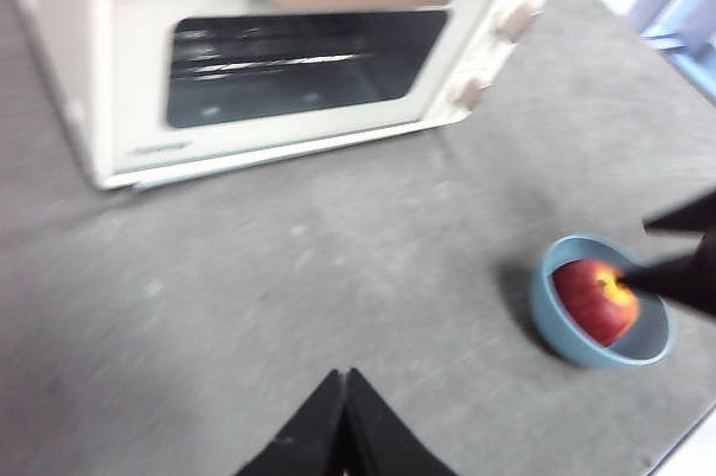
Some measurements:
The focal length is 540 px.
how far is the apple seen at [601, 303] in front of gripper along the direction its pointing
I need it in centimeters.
Roughly 28.0 centimeters.
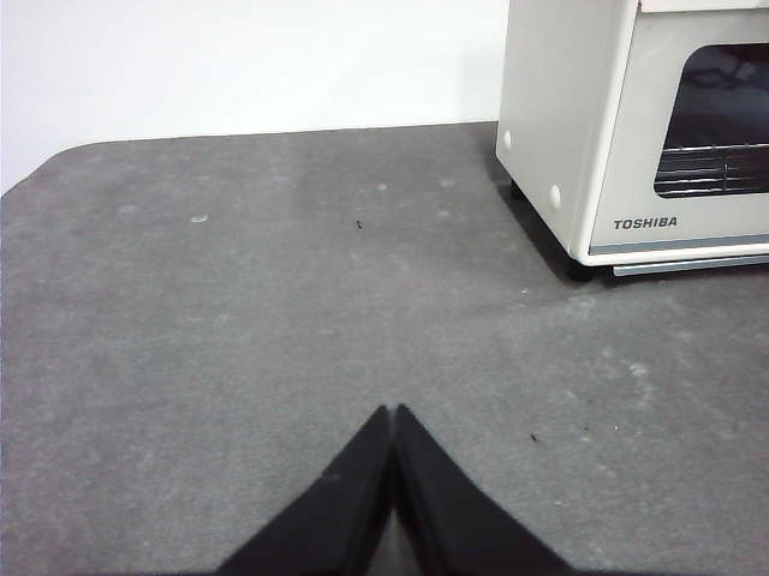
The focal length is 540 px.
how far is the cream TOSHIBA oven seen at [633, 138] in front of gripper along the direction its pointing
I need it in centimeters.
Roughly 21.9 centimeters.
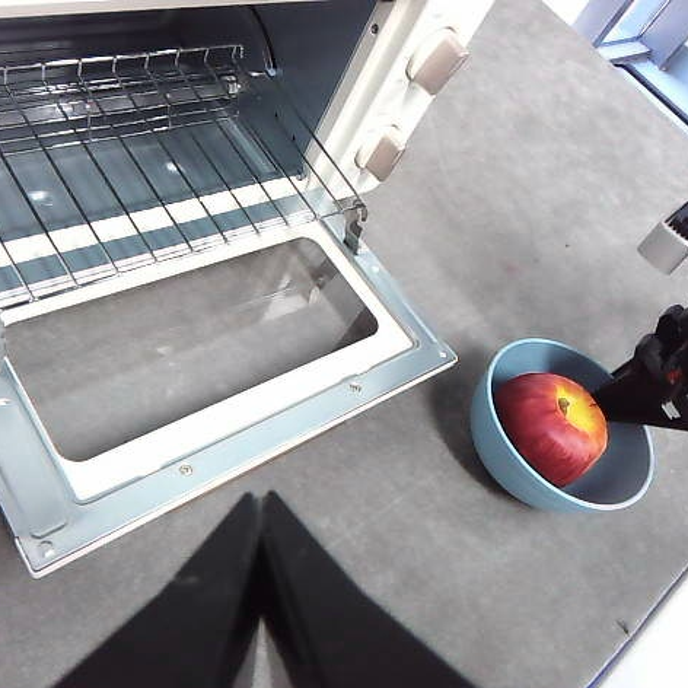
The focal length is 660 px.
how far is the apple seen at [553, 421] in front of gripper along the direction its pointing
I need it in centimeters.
Roughly 26.3 centimeters.
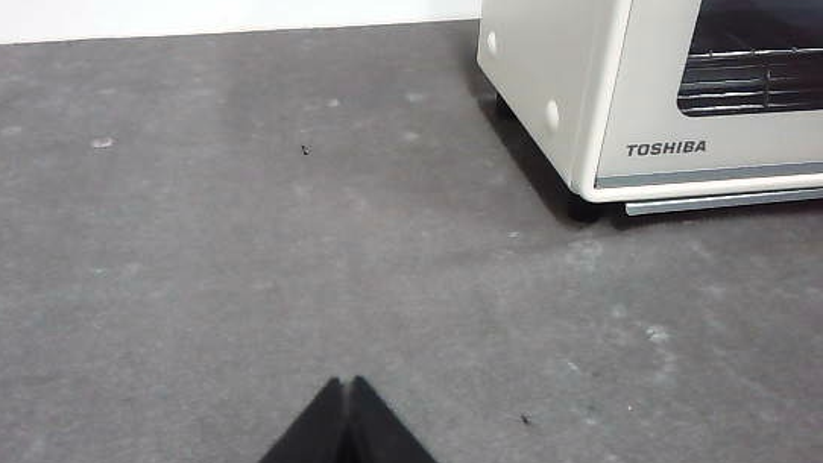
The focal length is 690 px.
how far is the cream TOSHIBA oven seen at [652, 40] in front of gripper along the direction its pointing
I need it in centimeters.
Roughly 21.9 centimeters.
